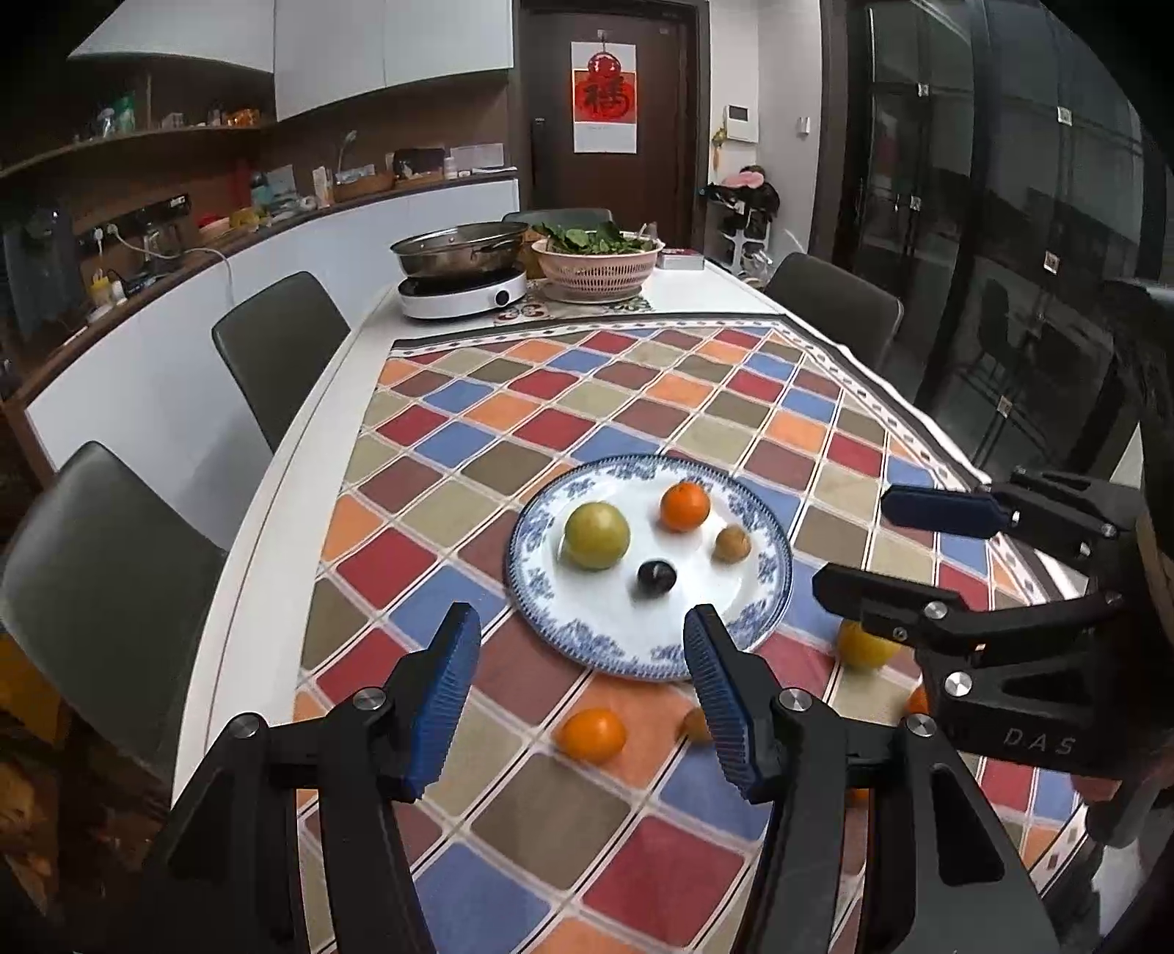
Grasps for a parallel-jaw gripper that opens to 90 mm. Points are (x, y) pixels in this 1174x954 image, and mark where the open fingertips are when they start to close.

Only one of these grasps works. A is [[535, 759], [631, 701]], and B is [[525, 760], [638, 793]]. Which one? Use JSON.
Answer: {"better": "A", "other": "slips"}

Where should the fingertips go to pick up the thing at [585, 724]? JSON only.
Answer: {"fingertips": [[591, 702], [594, 780]]}

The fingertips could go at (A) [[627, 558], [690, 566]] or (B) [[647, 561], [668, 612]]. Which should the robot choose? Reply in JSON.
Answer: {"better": "B", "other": "misses"}

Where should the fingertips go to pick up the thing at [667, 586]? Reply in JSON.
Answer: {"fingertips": [[630, 577], [681, 597]]}

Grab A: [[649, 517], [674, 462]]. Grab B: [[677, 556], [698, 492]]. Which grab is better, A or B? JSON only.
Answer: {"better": "B", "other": "slips"}

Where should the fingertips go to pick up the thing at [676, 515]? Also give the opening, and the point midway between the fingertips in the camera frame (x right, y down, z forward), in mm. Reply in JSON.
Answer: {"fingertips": [[652, 503], [718, 533]], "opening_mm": 62, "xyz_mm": [84, 15, 367]}

